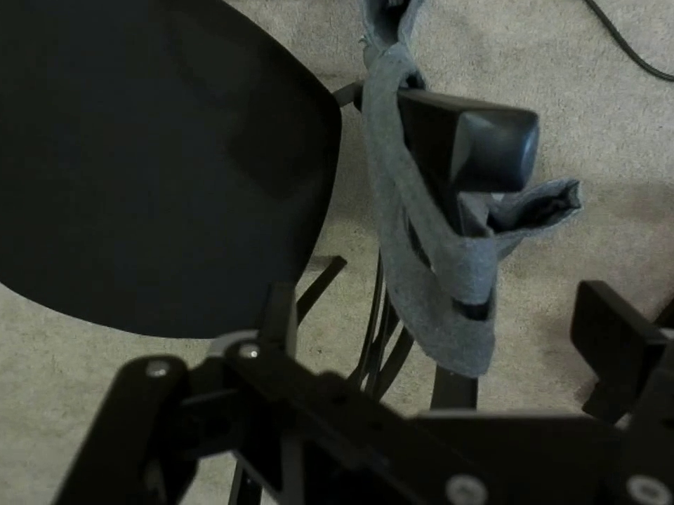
Prompt: Say whether the seat @ (149,175) is located less than 840 mm from the camera that shot this. Yes or no? If something is missing from the image, reply "missing".
Response: Yes.

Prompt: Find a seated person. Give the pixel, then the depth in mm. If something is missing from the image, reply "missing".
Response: missing

Prompt: Which one is closer to the lens, pixel (425,405) or pixel (35,138), in this image? Answer in a sentence.
Response: Pixel (35,138) is nearer the lens.

